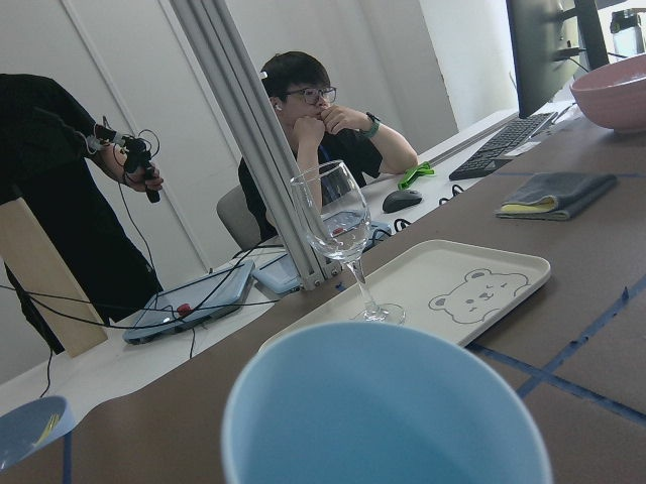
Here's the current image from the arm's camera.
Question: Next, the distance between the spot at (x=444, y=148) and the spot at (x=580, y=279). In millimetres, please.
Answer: 1173 mm

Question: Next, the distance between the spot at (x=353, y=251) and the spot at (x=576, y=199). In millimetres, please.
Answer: 335 mm

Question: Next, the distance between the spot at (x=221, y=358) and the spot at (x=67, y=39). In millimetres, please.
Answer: 2057 mm

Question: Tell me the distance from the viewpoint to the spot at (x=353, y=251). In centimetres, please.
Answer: 50.8 cm

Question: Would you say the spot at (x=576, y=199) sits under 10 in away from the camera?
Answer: Nope

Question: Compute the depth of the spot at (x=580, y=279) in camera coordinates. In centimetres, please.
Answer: 48.6 cm

